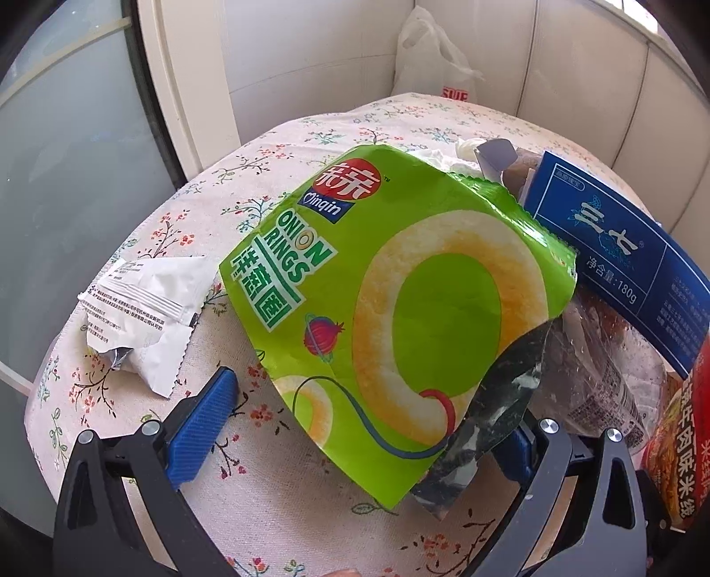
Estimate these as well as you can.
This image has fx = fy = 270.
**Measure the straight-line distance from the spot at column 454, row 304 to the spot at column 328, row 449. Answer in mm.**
60 mm.

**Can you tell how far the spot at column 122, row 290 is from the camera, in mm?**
115 mm.

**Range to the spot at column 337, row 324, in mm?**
90 mm.

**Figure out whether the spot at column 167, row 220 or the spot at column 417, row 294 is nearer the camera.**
The spot at column 417, row 294.

